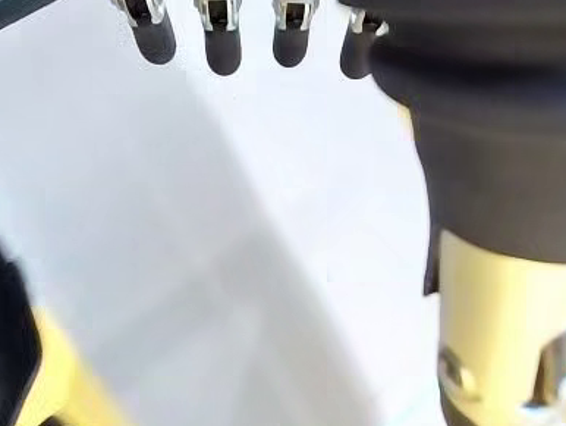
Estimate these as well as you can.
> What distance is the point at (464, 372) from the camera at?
around 85 millimeters
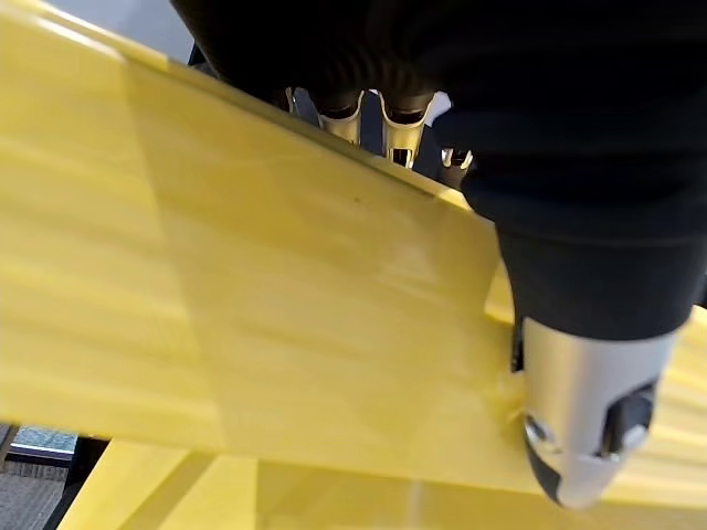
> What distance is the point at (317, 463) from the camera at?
around 90 millimeters
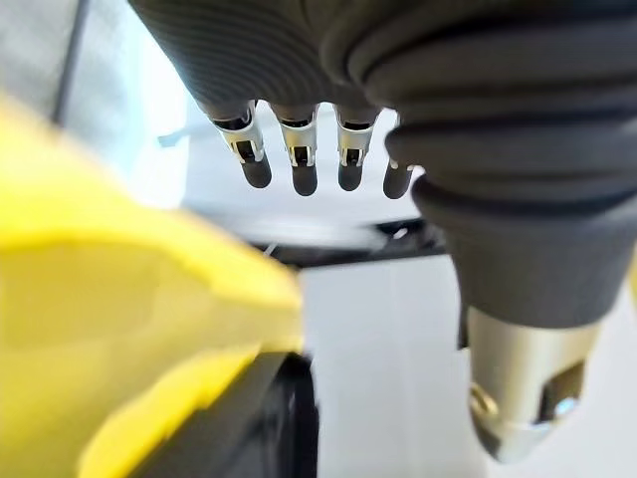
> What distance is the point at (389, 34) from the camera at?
around 48 millimeters
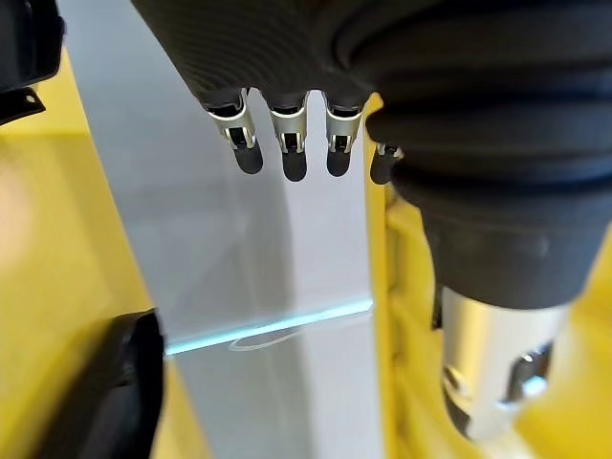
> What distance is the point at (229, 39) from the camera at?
around 68 millimeters
